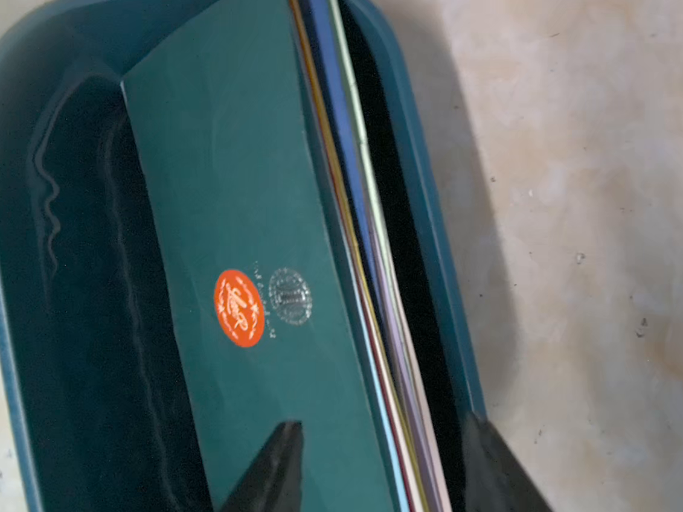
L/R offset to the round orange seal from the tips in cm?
5.5 cm to the left.
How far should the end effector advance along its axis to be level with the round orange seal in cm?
6.9 cm.
